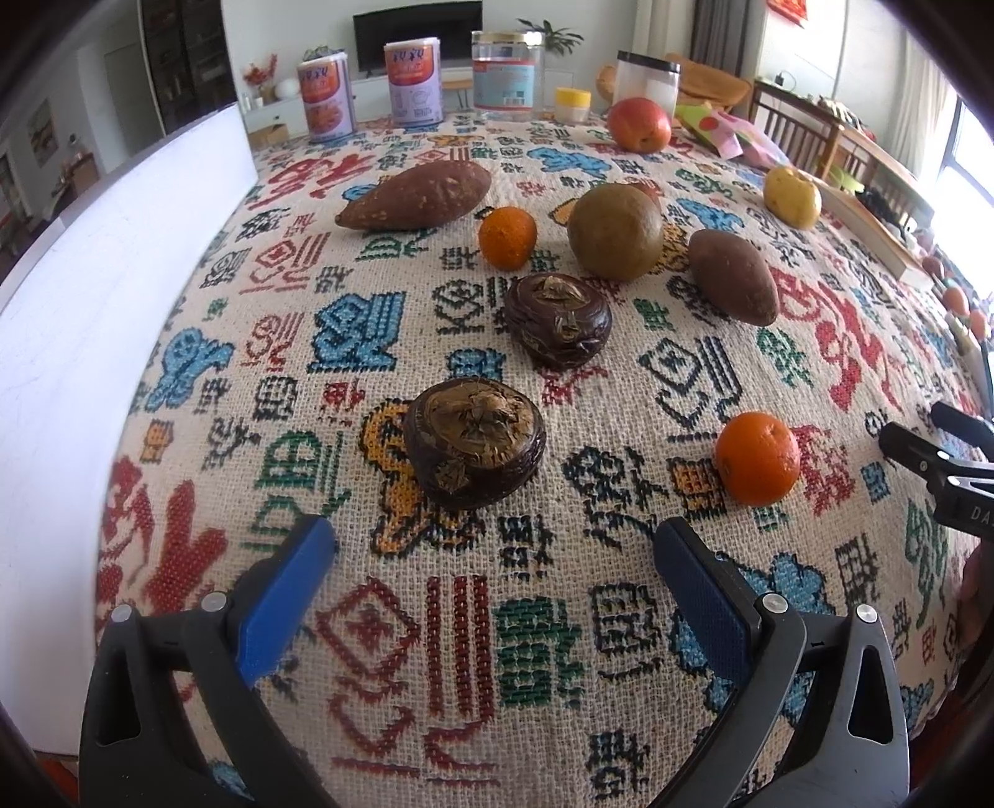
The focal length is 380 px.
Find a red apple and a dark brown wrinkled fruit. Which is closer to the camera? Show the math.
Red apple: pixel (640, 127), depth ≈ 28.2 cm
Dark brown wrinkled fruit: pixel (474, 436), depth ≈ 10.4 cm
Comparison: 10.4 < 28.2
Answer: dark brown wrinkled fruit
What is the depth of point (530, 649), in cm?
9.2
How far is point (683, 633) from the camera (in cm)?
9.1
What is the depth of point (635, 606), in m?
0.098
